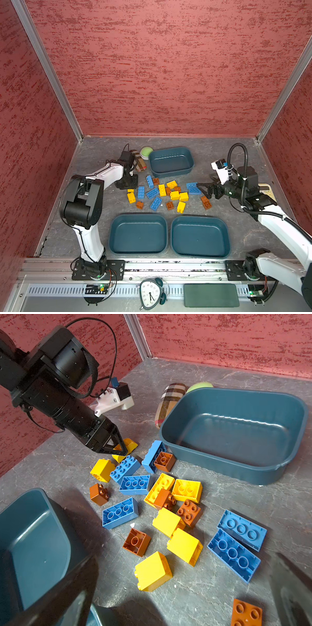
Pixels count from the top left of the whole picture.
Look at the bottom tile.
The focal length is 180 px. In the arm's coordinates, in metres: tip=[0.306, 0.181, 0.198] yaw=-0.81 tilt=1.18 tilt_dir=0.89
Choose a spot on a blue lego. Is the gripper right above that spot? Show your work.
Blue lego: pixel (233, 554)
Spot straight below the gripper: (219, 597)
Gap right in the picture ≈ 0.028 m
Gap up in the picture ≈ 0.044 m
Picture right, in the arm's axes = (cos(yaw), sin(yaw)) = (cos(-0.81), sin(-0.81)) = (0.689, -0.724)
Picture up, in the arm's axes = (-sin(yaw), cos(yaw)) = (0.724, 0.689)
Move = gap right × picture right + gap up × picture up = 0.028 × (0.689, -0.724) + 0.044 × (0.724, 0.689) = (0.051, 0.010) m
New position = tip + move = (0.306, 0.181) + (0.051, 0.010) = (0.357, 0.191) m
Length of the move = √(0.051² + 0.010²) = 0.052 m
Lined up (within 0.02 m)? 0.052 ≥ 0.02, so no
